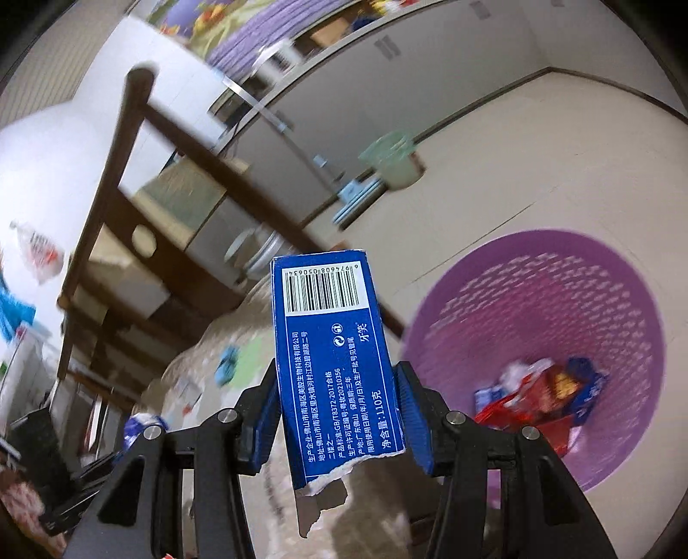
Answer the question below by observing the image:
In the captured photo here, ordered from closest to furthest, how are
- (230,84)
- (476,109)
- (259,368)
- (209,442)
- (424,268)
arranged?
(209,442) → (259,368) → (424,268) → (230,84) → (476,109)

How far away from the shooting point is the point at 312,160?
136.9 centimetres

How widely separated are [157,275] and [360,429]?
41.8 cm

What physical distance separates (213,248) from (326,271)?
182.3 cm

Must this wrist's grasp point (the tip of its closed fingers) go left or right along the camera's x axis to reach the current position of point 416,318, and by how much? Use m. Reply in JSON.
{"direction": "right", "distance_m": 0.065}

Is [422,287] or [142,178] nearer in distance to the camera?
[422,287]

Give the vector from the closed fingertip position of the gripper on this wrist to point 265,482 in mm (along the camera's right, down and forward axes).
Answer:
(-70, 137, 67)

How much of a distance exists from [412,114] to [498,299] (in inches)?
57.47

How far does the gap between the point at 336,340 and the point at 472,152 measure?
1.268 metres

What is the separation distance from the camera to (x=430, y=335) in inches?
9.08

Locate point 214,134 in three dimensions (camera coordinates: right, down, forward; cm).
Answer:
(-95.7, -124.7, 158.5)

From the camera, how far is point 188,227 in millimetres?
657

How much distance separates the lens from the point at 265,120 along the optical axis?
115.9 cm

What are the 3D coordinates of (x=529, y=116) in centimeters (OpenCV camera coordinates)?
(95.4, -90.7, 82.4)

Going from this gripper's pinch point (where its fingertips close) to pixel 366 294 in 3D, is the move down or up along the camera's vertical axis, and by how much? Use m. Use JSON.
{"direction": "up", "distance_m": 0.038}

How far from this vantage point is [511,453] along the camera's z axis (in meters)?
0.058

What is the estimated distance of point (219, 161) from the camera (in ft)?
0.785

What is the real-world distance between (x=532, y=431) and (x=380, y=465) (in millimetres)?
128

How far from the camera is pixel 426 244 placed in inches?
34.61

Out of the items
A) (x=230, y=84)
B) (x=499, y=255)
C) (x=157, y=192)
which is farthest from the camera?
(x=230, y=84)

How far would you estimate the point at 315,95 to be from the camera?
110.3 centimetres

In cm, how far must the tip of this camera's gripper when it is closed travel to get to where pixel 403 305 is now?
70.7

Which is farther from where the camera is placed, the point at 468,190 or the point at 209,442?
the point at 468,190

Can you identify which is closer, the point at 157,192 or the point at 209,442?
the point at 209,442

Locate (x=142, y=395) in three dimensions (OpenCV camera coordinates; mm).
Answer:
(-563, 282, 564)

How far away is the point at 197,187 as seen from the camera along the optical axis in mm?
773

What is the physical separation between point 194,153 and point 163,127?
54 mm
